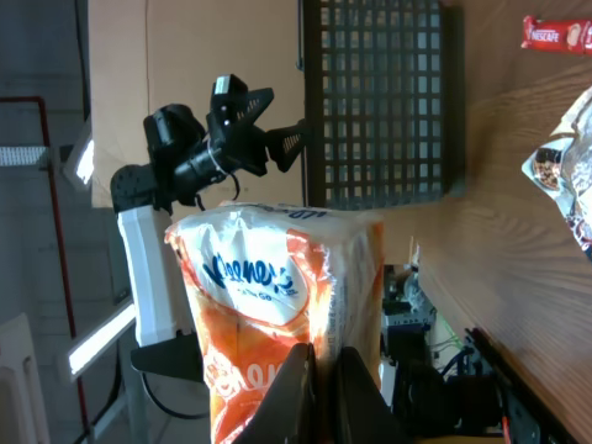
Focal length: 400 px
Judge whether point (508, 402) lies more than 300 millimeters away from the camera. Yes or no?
Yes.
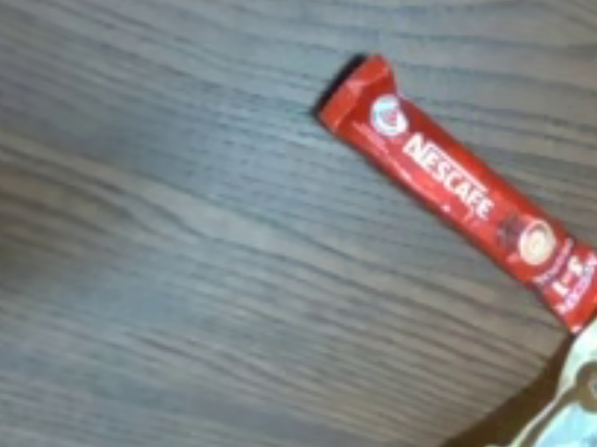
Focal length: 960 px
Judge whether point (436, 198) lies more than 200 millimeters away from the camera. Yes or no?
Yes.
